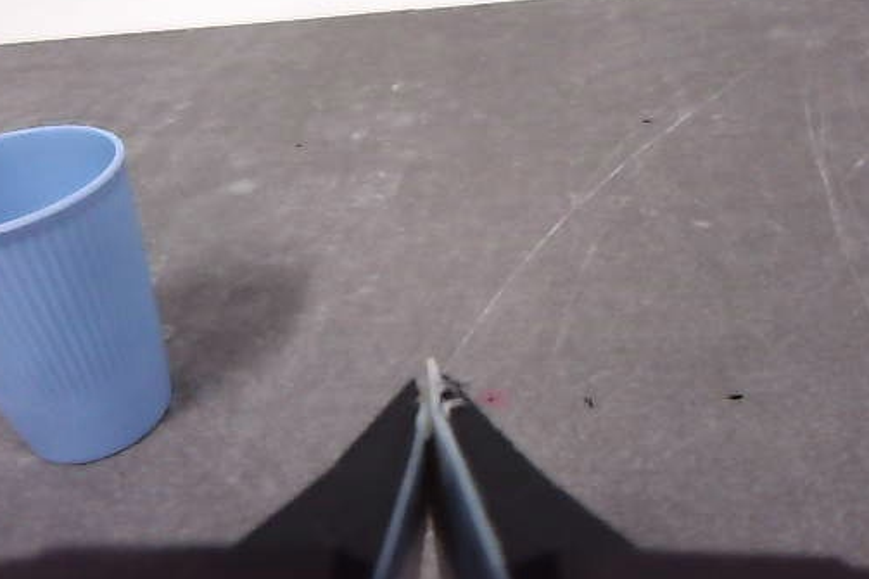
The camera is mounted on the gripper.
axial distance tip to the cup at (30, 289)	10.8 centimeters
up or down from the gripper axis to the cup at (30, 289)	down
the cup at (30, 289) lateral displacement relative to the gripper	left by 12.5 centimeters
